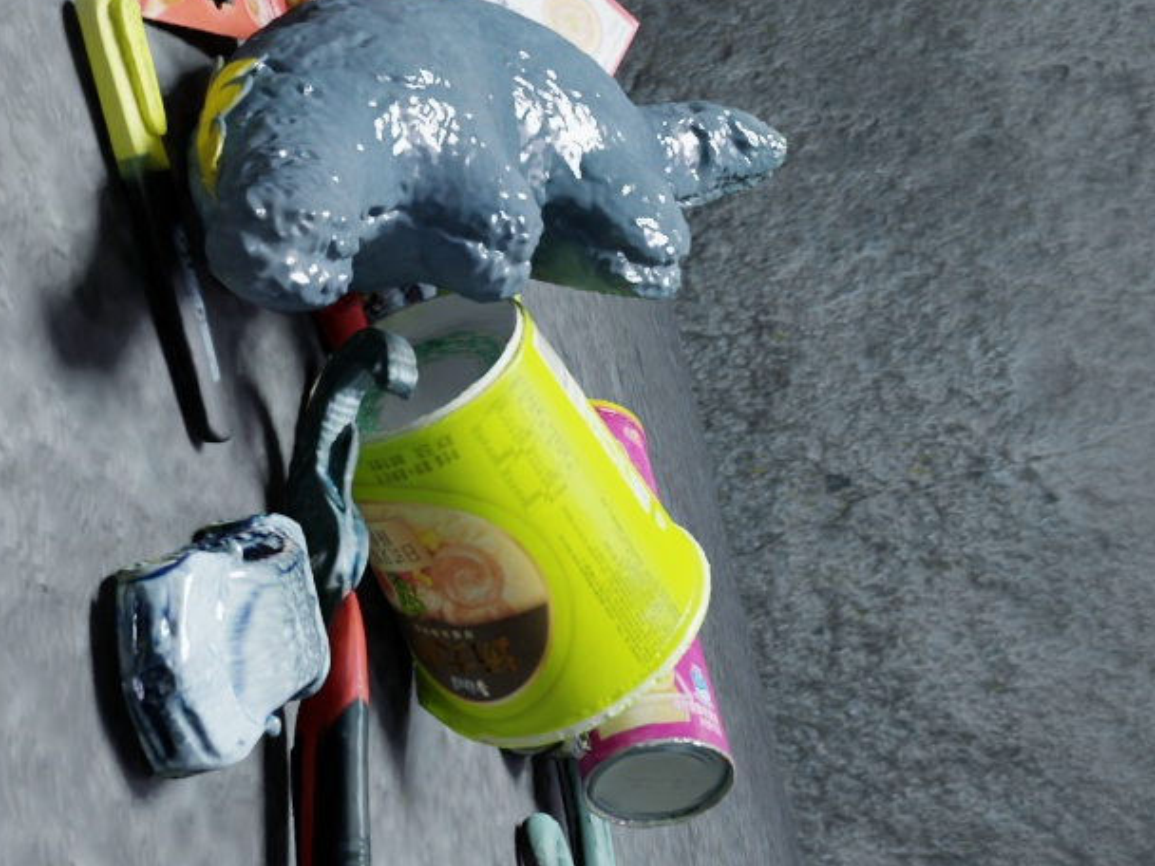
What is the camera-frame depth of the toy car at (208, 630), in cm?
41.5
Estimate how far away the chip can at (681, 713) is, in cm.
84.8
